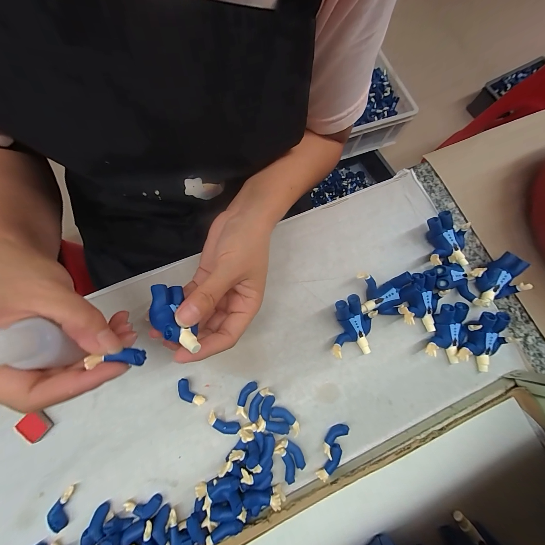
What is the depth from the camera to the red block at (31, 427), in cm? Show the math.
Opposite edges: (21, 437), (45, 413)
True size across the view: about 2.9 cm
Size in pixels = sqrt((45 - 21)^2 + (437 - 413)^2) = 34 px
Focal length: about 230 px
Distance = focal length * true size / size in pixels = 230 * 2.9 / 34 = 19.6 cm
